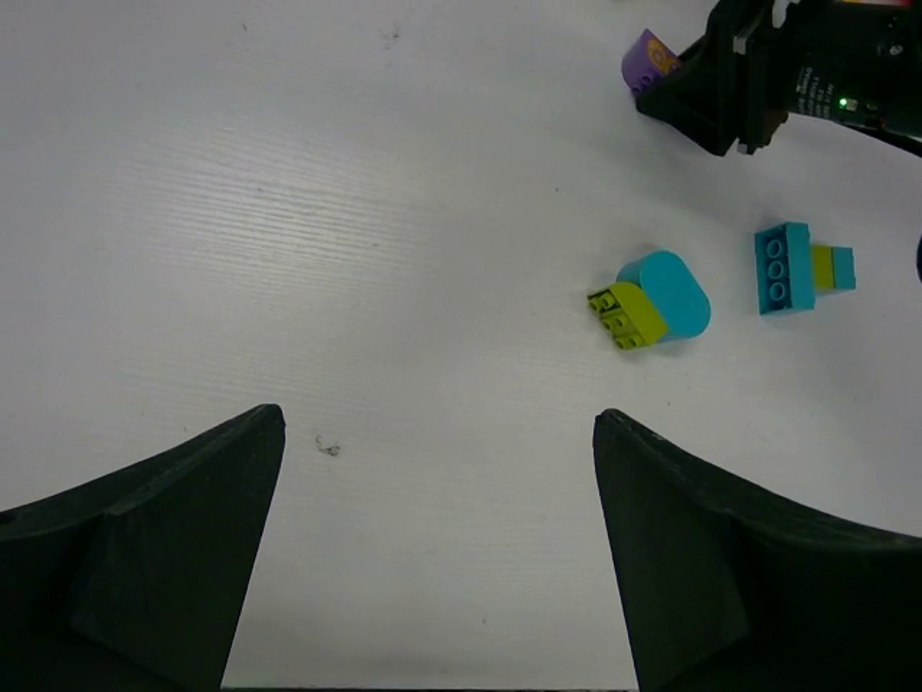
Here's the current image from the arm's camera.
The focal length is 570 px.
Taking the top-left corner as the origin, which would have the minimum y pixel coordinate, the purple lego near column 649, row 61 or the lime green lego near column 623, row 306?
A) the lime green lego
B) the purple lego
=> B
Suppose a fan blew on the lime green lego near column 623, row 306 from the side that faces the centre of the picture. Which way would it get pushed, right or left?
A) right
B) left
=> A
